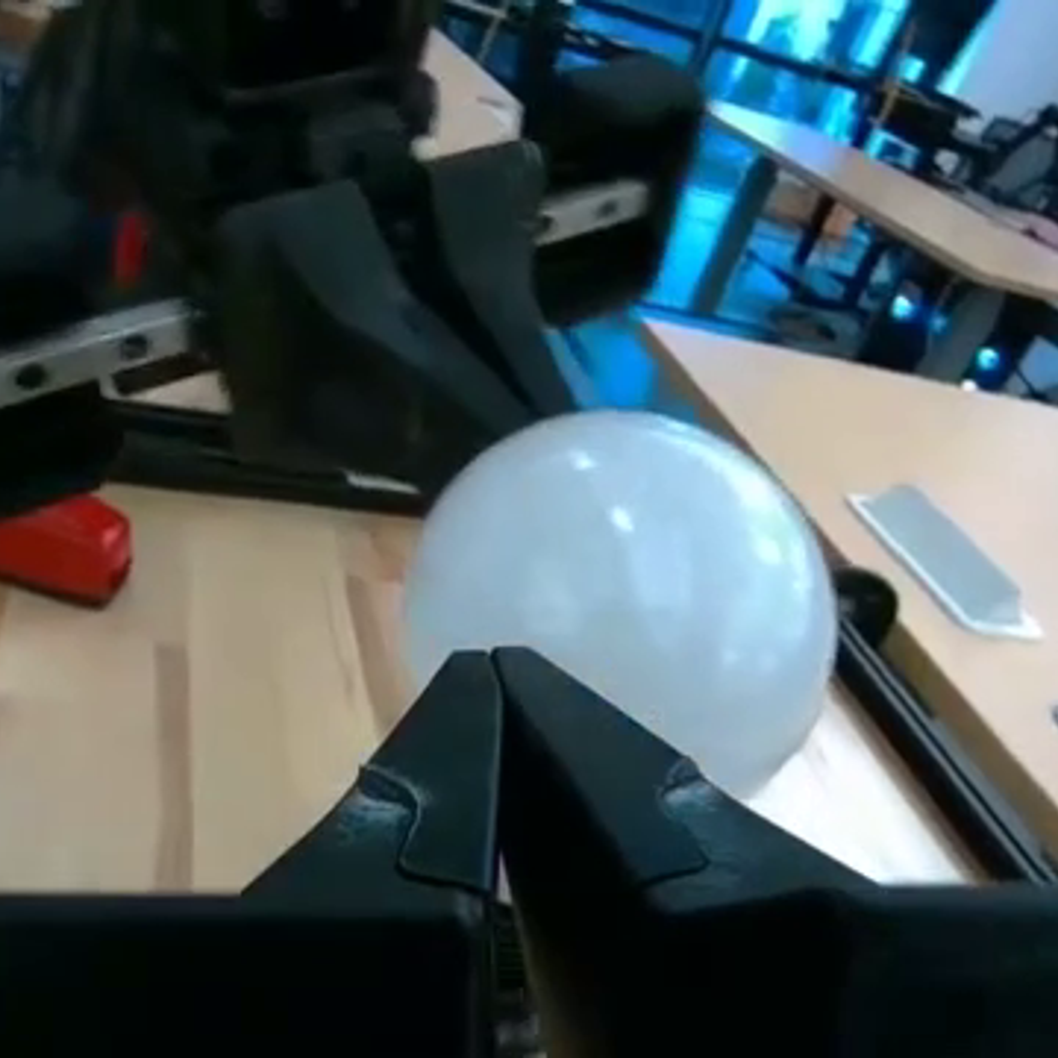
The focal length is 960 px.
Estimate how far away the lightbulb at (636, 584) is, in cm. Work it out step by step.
True size ~ 5.6 cm
Opposite edges: (431, 516), (832, 650)
Size in pixels = sqrt((832 - 431)**2 + (650 - 516)**2) = 423 px
Distance from the camera = focal length * true size / size in pixels = 960 * 5.6 / 423 = 12.7 cm
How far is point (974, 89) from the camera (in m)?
3.777
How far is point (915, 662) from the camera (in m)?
0.690
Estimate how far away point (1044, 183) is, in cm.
341.6
